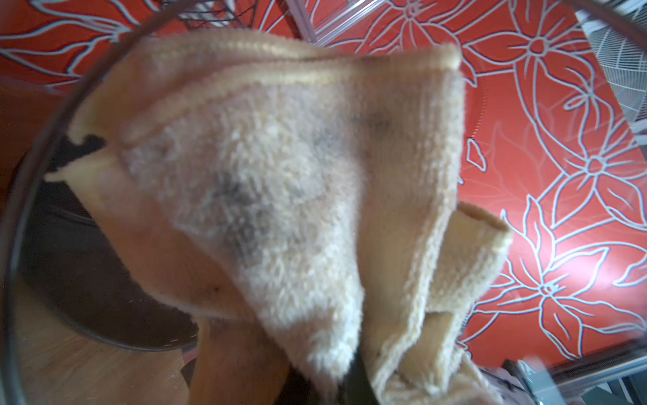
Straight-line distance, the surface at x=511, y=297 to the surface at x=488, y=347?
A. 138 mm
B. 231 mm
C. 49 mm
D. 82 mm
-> A
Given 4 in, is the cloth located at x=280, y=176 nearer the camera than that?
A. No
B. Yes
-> B
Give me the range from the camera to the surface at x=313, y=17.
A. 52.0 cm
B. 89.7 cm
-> A
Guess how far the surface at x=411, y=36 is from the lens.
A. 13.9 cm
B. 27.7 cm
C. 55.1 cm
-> C
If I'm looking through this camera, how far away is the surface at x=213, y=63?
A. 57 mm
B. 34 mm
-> A
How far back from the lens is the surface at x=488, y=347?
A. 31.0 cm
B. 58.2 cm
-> B
